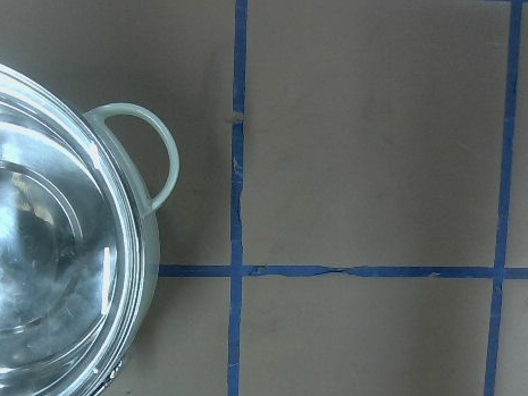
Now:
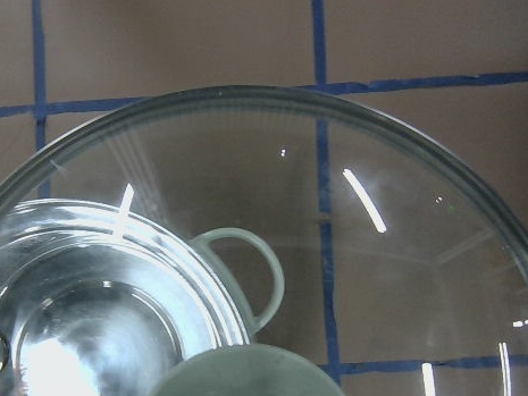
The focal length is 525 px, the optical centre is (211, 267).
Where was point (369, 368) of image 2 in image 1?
[271, 271]
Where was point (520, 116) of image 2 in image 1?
[438, 29]
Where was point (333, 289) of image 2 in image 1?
[241, 191]
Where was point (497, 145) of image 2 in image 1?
[413, 57]
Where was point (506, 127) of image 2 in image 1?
[424, 39]
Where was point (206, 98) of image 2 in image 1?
out of view
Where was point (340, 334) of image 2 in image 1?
[245, 236]
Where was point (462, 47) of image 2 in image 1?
out of view
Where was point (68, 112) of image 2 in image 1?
out of view
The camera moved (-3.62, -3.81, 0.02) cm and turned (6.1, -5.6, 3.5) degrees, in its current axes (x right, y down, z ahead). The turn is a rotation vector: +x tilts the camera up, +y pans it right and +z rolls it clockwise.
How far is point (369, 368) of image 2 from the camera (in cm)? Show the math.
In image 1: (271, 271)
Lens distortion: small
With the camera's turn undone = (271, 271) rotated by (-6.1, 5.6, -3.5) degrees = (326, 322)
Disparity in y = 322 − 368 = -46 px
Pixels from centre = 322 − 267 = 55 px
Depth = (focal length × move down − pixels from centre × move ahead) ÷ disparity = (525 × (-3.81) − 55 × 0.02) ÷ (-46) = (-2000.25 − 1.1) ÷ (-46) = -2001.35 ÷ (-46) = 43.5 cm
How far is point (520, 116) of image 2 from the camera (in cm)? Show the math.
In image 1: (438, 29)
Lens distortion: small
With the camera's turn undone = (438, 29) rotated by (-6.1, 5.6, -3.5) degrees = (477, 70)
Disparity in y = 70 − 116 = -46 px
Pixels from centre = 70 − 267 = -197 px
Depth = (focal length × move down − pixels from centre × move ahead) ÷ disparity = (525 × (-3.81) − (-197) × 0.02) ÷ (-46) = (-2000.25 − (-3.94)) ÷ (-46) = -1996.31 ÷ (-46) = 43.4 cm
